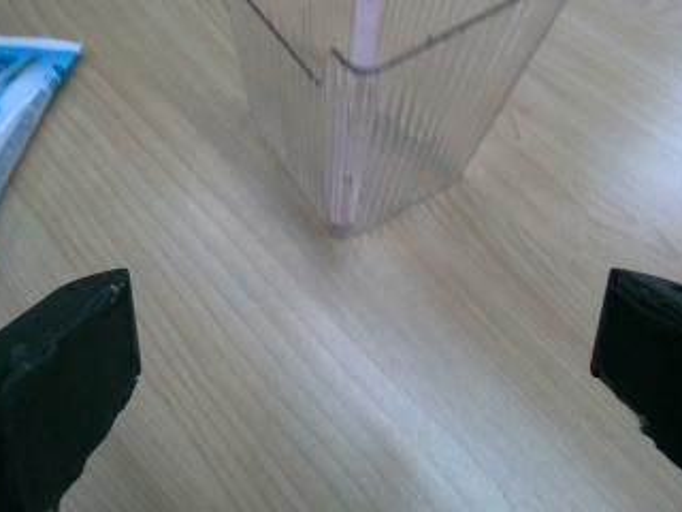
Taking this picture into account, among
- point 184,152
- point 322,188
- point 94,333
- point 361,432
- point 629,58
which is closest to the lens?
point 94,333

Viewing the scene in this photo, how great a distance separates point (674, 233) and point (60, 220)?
1.010 feet

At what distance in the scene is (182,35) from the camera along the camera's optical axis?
289 millimetres

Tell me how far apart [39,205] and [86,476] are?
133 mm

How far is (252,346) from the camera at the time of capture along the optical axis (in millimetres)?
198

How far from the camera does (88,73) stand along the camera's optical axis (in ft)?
0.883

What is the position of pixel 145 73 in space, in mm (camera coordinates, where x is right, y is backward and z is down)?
(-117, -272, -109)

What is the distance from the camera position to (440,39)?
0.443ft

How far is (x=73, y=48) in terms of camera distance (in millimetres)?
266

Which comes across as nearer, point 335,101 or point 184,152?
point 335,101

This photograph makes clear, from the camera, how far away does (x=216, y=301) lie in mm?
206

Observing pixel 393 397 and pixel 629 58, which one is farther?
pixel 629 58

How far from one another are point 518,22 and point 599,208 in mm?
132

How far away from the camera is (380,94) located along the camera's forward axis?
142 millimetres

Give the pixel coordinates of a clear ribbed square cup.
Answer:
(395,101)

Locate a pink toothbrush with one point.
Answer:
(365, 30)

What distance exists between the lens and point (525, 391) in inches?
7.78

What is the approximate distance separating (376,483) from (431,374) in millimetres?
49

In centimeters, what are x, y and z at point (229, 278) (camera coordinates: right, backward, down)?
(-5.2, -21.2, 1.0)
